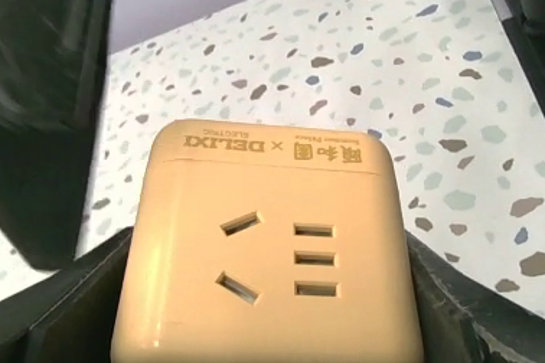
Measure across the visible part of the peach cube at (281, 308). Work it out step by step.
Real size ≈ 5.4 cm
Edge pixels: (120, 297), (417, 318)
Size in the image = √((417 − 120)² + (318 − 297)²) = 298 px
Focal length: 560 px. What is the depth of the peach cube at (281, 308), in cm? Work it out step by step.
Depth = focal length × real size ÷ size in the image = 560 × 5.4 ÷ 298 = 10.1 cm
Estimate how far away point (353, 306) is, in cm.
10.2
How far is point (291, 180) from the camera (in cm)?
11.8
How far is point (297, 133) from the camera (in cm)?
12.7
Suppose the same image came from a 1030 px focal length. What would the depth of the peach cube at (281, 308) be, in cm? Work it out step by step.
Depth = focal length × real size ÷ size in the image = 1030 × 5.4 ÷ 298 = 18.7 cm
